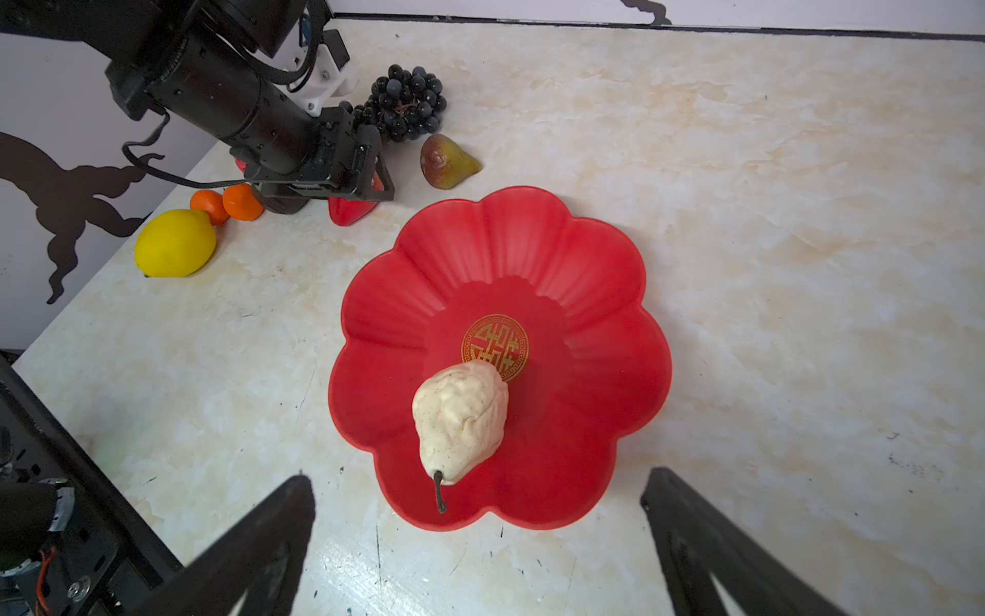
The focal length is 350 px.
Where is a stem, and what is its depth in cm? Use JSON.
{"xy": [442, 507], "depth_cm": 19.0}
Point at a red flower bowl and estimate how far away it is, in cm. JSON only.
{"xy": [511, 283], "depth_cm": 33.0}
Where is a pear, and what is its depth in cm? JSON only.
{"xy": [449, 163], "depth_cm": 36.8}
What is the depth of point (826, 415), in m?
0.235
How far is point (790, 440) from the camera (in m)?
0.234
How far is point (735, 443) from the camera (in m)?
0.240
